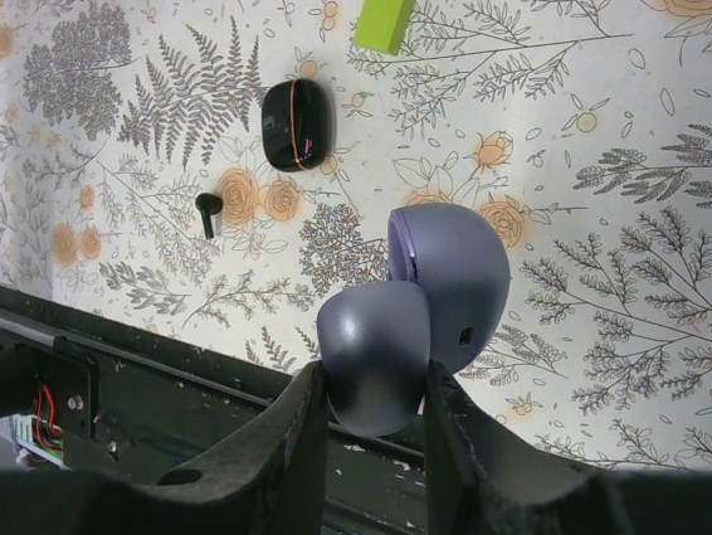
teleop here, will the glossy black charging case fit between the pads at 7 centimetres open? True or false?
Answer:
True.
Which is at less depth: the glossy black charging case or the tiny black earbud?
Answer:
The glossy black charging case.
